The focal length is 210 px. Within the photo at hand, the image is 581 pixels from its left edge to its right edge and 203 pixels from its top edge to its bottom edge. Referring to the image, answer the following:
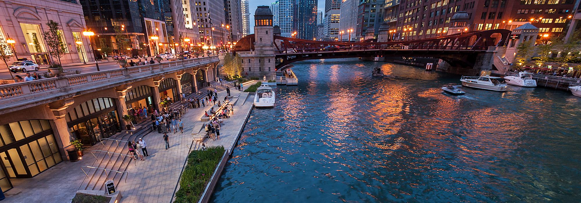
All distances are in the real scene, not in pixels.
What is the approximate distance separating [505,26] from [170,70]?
98.3 meters

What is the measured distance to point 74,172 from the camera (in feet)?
44.9

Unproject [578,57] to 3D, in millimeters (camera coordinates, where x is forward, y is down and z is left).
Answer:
(41906, -8654, -56320)

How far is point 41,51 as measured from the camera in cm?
2473

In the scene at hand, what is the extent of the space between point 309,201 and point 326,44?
48761mm

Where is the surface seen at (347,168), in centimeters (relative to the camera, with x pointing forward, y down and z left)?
(1700, 531, -455)

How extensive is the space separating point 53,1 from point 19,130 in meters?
29.9

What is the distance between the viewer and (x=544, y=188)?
47.4 feet

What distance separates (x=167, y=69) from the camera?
25562 mm

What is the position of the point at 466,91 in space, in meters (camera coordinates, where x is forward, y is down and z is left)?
(42.06, -1.91, -34.60)

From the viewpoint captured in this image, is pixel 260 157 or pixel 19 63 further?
pixel 19 63

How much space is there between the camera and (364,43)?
183 ft

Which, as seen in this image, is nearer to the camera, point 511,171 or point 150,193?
point 150,193

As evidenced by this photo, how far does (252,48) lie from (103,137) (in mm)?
43534

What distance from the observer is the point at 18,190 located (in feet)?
39.2

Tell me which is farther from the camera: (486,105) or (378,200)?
(486,105)

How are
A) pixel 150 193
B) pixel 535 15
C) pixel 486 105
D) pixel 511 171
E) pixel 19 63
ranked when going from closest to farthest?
1. pixel 150 193
2. pixel 511 171
3. pixel 19 63
4. pixel 486 105
5. pixel 535 15

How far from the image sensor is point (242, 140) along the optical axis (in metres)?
21.3

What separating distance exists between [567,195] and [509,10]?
277 feet

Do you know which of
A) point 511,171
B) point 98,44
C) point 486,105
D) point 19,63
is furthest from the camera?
point 98,44

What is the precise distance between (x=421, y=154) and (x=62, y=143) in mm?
27618

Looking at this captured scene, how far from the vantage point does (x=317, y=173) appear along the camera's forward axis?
16375mm

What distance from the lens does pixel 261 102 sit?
31812mm
